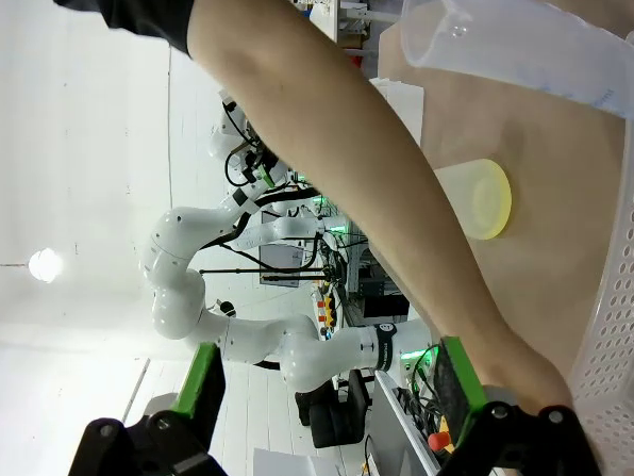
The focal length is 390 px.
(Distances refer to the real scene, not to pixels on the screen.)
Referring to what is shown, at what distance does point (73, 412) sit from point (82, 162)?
2786 millimetres

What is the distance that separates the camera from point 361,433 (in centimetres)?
254.4

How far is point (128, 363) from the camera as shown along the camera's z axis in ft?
11.400

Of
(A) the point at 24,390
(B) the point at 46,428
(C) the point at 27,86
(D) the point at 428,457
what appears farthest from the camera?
(C) the point at 27,86

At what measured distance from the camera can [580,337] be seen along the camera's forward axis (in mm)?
306

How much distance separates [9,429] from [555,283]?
11.781ft

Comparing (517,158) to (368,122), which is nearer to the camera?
(368,122)

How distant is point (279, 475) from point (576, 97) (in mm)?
1512

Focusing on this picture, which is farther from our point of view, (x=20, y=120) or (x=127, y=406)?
(x=20, y=120)

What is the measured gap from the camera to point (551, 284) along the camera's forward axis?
35.5 centimetres

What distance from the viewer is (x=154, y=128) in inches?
157.50

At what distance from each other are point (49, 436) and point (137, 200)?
284.5 centimetres

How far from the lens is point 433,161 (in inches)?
25.74

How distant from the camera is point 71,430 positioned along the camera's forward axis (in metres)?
2.398

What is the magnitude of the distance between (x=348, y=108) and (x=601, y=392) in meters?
0.295

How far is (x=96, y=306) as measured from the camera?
14.116 feet

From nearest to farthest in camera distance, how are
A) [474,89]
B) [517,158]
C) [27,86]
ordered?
[517,158]
[474,89]
[27,86]

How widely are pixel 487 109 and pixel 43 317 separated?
4.913 m

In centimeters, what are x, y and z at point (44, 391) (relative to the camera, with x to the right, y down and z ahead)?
(-249.0, 138.6, 269.2)

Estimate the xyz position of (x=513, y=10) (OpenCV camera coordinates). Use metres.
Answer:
(0.056, -0.065, 0.087)

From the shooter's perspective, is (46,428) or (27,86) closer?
(46,428)

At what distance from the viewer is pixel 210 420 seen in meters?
0.105

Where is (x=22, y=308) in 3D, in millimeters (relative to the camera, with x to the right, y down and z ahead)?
(-3670, 858, 3766)
